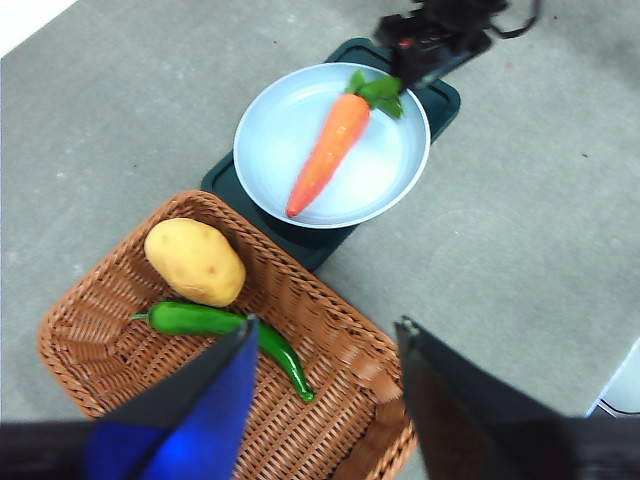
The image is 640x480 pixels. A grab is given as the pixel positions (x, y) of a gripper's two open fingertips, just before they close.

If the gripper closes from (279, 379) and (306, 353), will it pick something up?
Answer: Yes

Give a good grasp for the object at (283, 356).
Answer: [[270, 377], [306, 345]]

